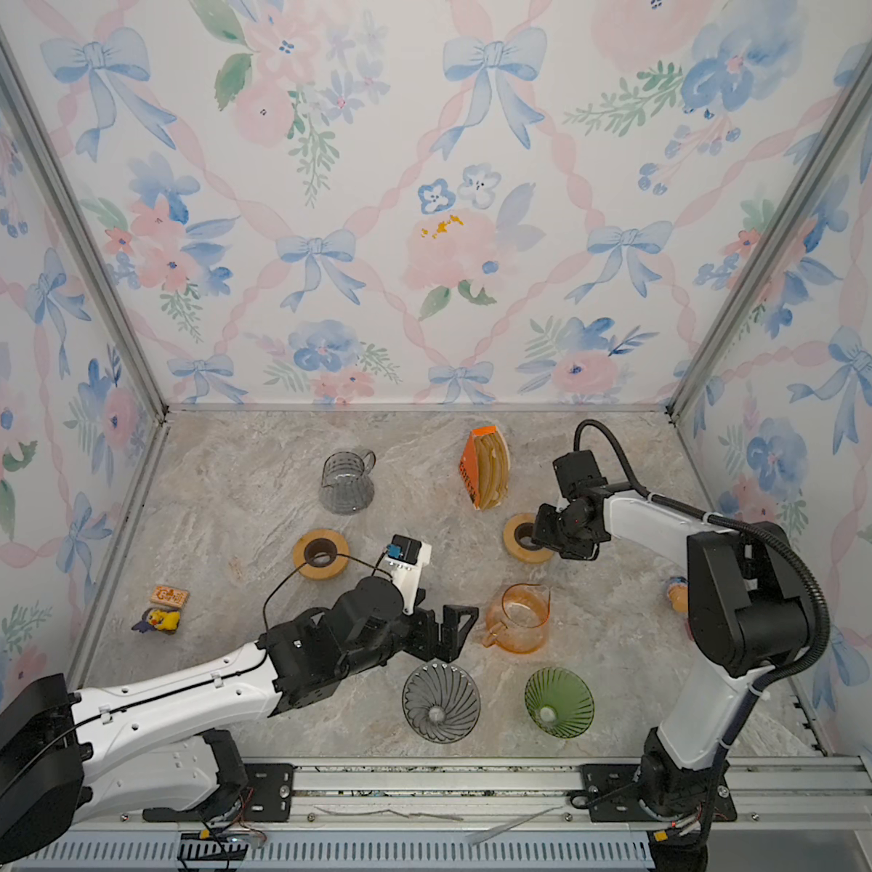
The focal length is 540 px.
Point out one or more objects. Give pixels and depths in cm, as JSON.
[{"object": "green glass dripper", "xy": [561, 703], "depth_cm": 82.5}, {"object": "orange coffee filter packet", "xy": [485, 461], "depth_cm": 104.8}, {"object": "clear grey glass dripper", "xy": [440, 704], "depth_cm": 81.8}, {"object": "clear grey glass pitcher", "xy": [346, 487], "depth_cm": 100.8}]
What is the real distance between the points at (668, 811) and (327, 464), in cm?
73.2
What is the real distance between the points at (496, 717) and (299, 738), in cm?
29.9
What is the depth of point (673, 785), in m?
0.657
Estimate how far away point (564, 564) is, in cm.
99.6
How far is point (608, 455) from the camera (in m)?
1.172
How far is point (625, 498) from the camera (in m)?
0.712
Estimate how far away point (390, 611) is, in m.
0.572
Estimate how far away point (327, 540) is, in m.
0.998
